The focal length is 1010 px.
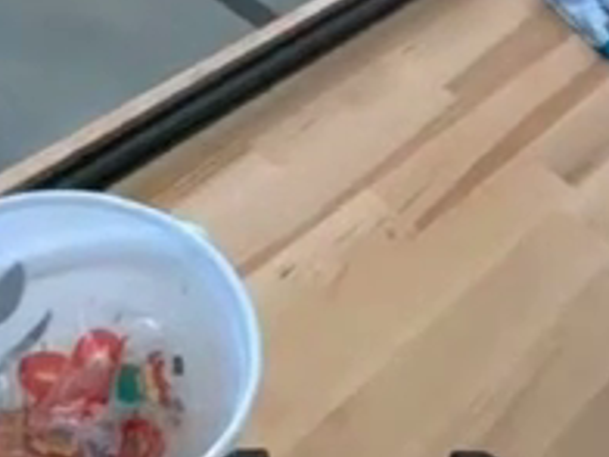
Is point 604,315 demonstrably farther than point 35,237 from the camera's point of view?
Yes

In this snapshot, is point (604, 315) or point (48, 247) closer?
point (48, 247)

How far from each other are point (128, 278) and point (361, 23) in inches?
13.42

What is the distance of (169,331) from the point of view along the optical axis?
44.3 cm

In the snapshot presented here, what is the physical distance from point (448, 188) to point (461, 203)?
1.3 cm

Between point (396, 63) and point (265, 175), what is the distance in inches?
5.93

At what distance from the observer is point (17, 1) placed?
6.647 ft

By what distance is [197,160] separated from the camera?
60.7cm

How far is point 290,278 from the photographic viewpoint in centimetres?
56.1

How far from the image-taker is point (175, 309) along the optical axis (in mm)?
435

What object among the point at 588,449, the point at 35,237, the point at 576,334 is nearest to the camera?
the point at 35,237

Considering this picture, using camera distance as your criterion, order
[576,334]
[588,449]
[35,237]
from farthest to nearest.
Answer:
[576,334], [588,449], [35,237]

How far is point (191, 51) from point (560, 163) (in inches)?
56.93

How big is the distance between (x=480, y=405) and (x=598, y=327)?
0.329 feet

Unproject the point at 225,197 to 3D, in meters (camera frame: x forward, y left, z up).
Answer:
(0.592, 0.047, 0.017)

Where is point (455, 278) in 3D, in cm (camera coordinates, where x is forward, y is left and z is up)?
(58.6, -8.7, -3.0)

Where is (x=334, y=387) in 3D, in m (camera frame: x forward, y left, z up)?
(0.520, -0.015, -0.083)

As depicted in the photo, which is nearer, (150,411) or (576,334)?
(150,411)

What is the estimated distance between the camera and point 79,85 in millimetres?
1905

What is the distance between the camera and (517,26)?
0.760 metres

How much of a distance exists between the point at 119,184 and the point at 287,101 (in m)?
0.133

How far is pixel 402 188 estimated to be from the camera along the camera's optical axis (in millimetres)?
626

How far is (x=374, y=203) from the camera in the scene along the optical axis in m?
0.613
